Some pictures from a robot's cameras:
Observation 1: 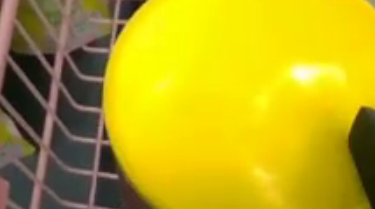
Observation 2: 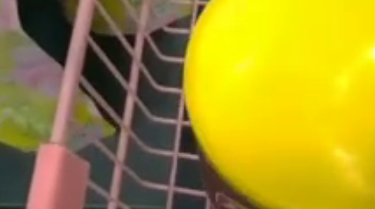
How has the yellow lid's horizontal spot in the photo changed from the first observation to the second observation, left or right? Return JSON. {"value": "right"}
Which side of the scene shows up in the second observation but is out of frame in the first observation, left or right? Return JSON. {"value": "left"}
